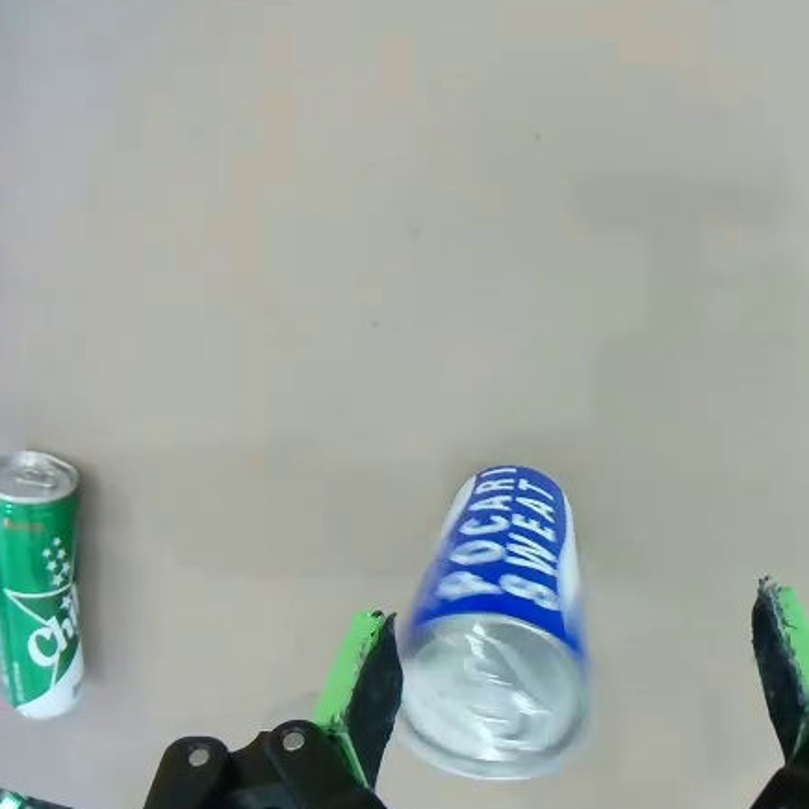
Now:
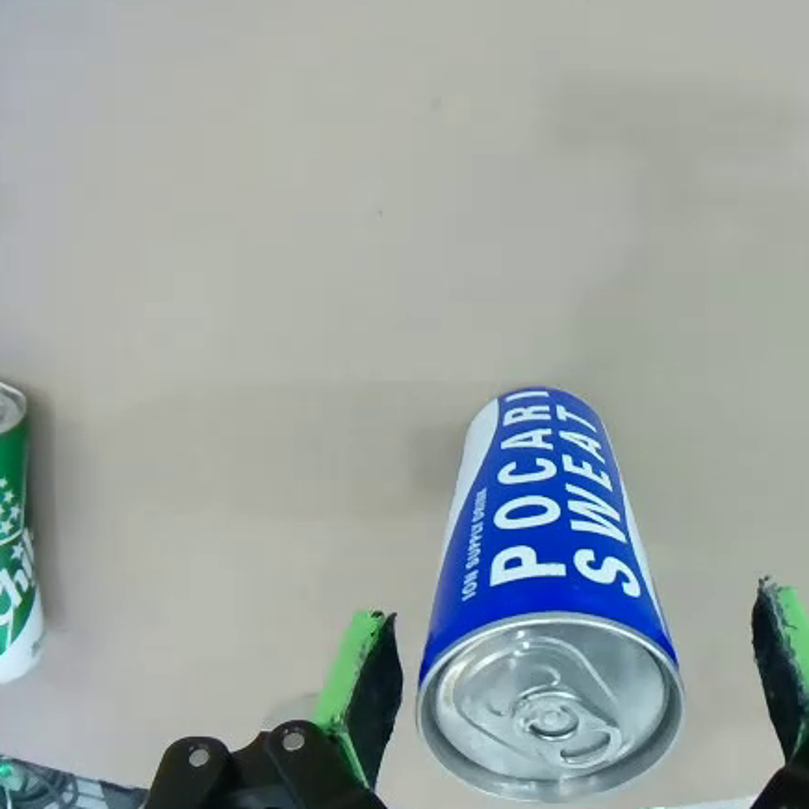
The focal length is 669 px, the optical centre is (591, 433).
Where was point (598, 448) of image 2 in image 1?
[550, 511]
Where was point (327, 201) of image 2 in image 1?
[334, 316]
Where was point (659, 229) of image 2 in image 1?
[605, 333]
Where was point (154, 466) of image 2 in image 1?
[190, 533]
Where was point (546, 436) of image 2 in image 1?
[505, 501]
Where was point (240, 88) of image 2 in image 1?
[260, 220]
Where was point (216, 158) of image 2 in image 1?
[242, 278]
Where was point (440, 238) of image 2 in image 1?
[427, 346]
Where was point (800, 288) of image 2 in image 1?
[729, 375]
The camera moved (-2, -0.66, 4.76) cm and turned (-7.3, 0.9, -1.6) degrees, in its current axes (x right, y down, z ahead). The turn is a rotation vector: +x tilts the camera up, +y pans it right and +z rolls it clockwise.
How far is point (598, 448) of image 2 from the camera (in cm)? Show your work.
Same point in image 1: (550, 511)
Lens distortion: small
Corrected for the turn = (550, 511) rotated by (7.3, -0.9, 1.6) degrees = (539, 424)
Disparity in x = 539 - 598 = -59 px
Pixels from centre = 539 - 591 = -52 px
Depth = (focal length * move right - pixels from centre * move ahead) / disparity = (669 * (-2) - (-52) * 4.76) / (-59) = (-1338 - (-247.52)) / (-59) = -1090.48 / (-59) = 18.5 cm
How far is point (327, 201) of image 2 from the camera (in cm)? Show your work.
Same point in image 1: (334, 316)
Lens distortion: too large to triangulate
Depth ≈ 20.5 cm
